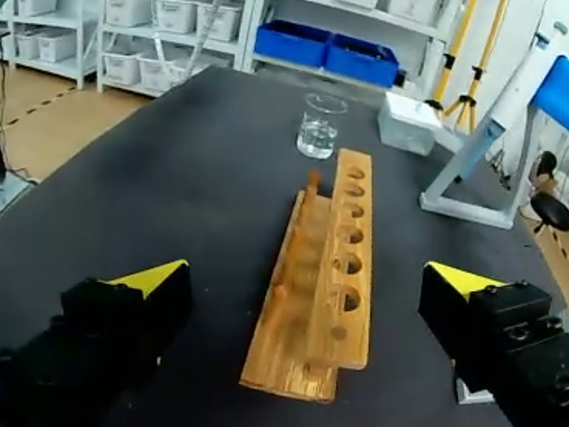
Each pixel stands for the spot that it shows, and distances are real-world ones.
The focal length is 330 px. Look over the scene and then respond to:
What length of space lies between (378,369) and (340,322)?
4.11 inches

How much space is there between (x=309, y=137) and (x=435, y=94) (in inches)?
59.63

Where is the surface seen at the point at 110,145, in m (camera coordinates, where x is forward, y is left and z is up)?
(0.408, 0.249, 0.085)

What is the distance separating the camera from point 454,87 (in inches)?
81.11

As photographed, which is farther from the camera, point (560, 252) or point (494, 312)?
point (560, 252)

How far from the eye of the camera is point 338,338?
172 mm

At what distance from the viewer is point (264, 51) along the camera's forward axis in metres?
1.731

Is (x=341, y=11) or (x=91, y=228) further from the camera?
(x=341, y=11)

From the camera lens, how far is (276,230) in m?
0.357

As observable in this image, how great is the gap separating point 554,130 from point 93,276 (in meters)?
2.988

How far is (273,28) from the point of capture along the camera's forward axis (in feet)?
6.190

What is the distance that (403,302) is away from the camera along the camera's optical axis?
0.302 meters

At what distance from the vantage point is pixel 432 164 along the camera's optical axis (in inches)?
21.73

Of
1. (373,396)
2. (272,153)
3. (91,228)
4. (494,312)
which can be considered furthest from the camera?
(272,153)

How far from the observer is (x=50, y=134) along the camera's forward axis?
161.1 cm

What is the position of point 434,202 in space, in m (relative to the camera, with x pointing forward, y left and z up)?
(0.430, -0.212, 0.010)

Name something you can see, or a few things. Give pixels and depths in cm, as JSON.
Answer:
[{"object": "desk", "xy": [119, 193], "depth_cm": 34.6}, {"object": "rack", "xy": [326, 256], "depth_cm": 22.1}]

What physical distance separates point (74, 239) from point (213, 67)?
61.4cm
